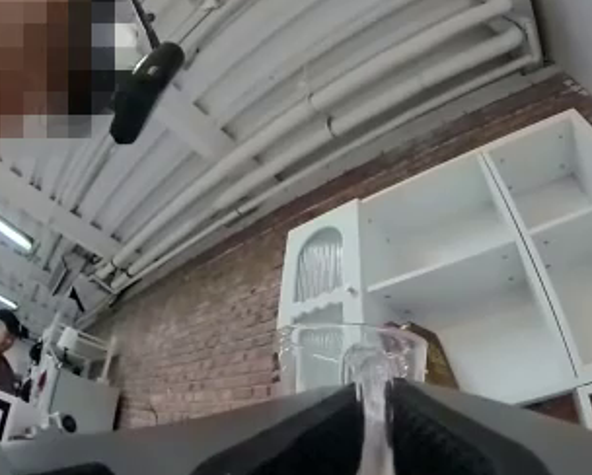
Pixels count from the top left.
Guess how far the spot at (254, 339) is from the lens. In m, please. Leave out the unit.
1.5
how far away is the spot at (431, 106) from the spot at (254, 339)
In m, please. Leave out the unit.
1.4
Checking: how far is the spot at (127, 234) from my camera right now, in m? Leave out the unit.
3.1
